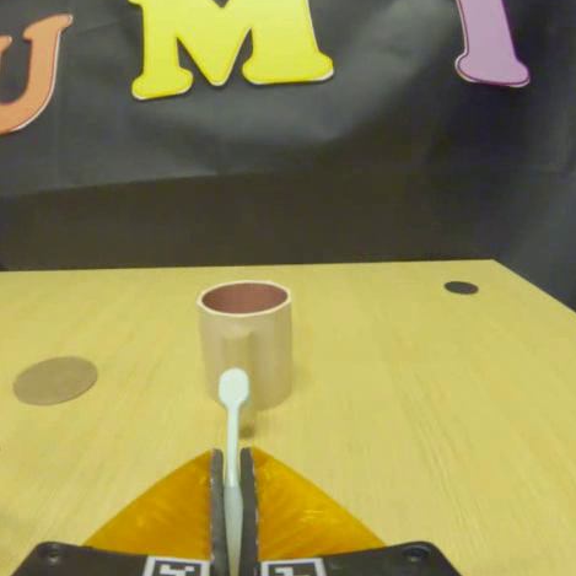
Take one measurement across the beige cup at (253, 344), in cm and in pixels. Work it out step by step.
Real span ≈ 7.1 cm
Edge pixels: (203, 347), (291, 343)
Span in the image = √((291 − 203)² + (347 − 343)²) = 88 px
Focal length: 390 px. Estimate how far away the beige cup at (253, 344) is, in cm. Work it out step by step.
Depth = focal length × real span / span in the image = 390 × 7.1 / 88 = 31.5 cm
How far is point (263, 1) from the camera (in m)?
0.522
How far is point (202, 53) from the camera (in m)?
0.577
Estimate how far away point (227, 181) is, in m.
0.650
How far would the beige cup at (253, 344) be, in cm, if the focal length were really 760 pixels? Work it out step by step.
Depth = focal length × real span / span in the image = 760 × 7.1 / 88 = 61.3 cm
